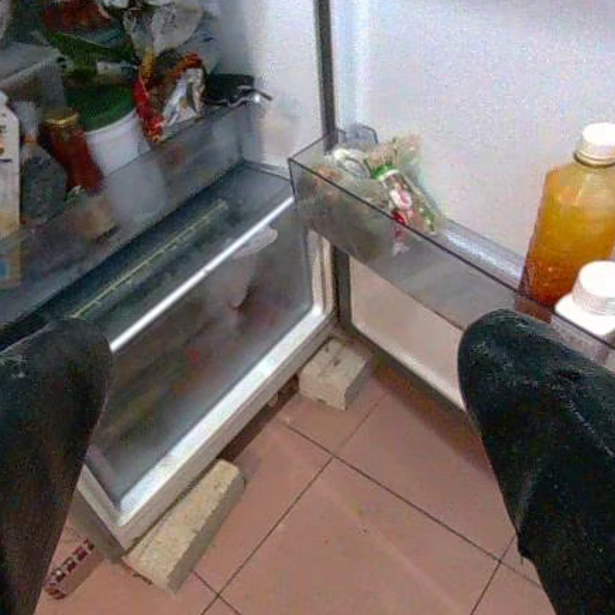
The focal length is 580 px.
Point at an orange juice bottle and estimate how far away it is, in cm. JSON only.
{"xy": [587, 195], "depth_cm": 42.5}
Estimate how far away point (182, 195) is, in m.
0.830
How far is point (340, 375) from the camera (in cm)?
98.9
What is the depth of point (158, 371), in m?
0.772
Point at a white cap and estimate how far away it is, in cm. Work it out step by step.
Position in the image: (605, 285)
Endpoints: (596, 314), (613, 263)
Apparent size = sqrt((613 - 596)^2 + (314 - 263)^2) = 54 px
Real size ≈ 3.9 cm
Depth = focal length * real size / apparent size = 580 * 3.9 / 54 = 41.9 cm
